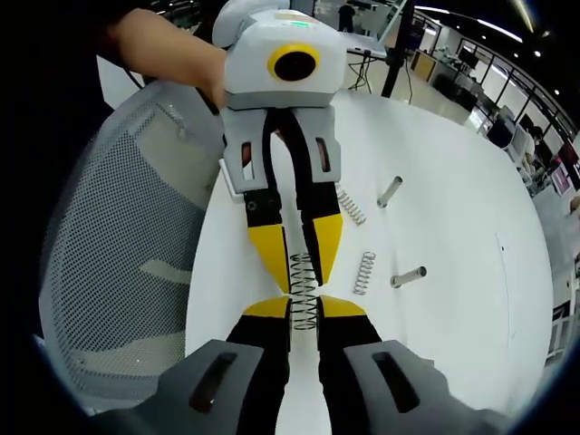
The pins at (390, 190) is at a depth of 0.234 metres.
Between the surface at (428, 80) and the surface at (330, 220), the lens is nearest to the surface at (330, 220).
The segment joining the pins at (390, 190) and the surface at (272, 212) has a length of 0.184 metres.
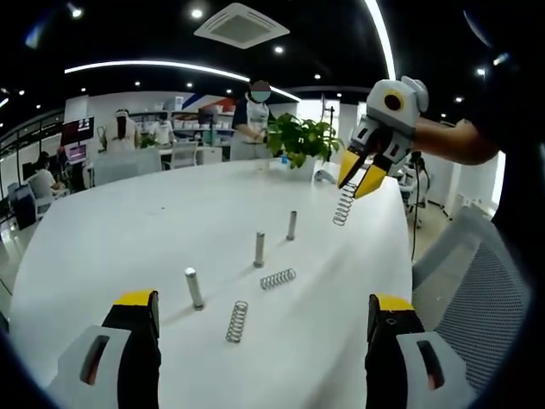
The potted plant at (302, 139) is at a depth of 0.832 metres.
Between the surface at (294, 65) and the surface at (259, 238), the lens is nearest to the surface at (259, 238).
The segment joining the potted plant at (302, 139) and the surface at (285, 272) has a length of 0.719 metres.
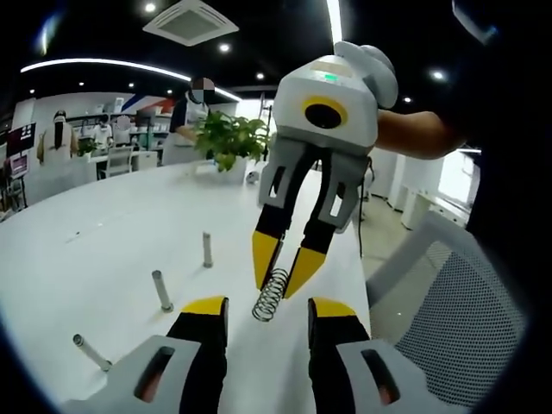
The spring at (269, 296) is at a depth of 0.133 metres.
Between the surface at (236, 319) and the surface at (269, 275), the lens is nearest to the surface at (269, 275).
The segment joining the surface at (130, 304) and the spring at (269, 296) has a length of 0.185 metres.
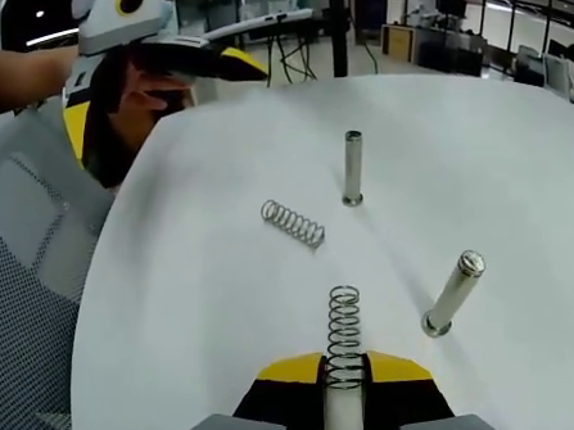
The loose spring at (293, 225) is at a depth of 0.193 metres.
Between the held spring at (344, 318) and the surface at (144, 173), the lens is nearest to the held spring at (344, 318).
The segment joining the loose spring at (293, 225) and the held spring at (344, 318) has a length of 0.078 metres.
